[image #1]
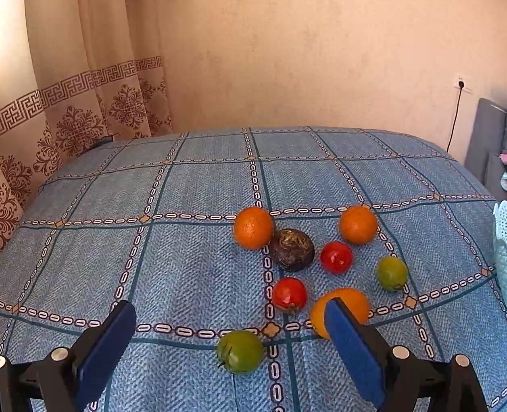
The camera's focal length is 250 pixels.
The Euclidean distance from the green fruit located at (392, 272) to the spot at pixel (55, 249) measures 34.3 cm.
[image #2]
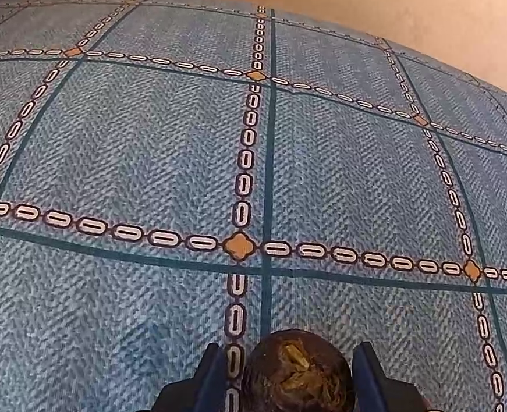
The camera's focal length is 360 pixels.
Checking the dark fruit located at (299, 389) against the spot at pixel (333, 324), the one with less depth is the dark fruit located at (299, 389).
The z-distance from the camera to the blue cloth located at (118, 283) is 12.9 cm.
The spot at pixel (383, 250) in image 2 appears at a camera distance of 16.3 cm.
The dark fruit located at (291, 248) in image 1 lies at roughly 20.2 cm from the camera.
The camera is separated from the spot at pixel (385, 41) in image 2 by 34.5 cm.
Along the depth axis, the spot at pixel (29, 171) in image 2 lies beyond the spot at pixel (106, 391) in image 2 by 4.2 cm.
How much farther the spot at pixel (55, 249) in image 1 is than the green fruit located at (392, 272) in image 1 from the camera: 3.8 cm.
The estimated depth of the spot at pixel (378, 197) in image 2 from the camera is 18.2 cm.
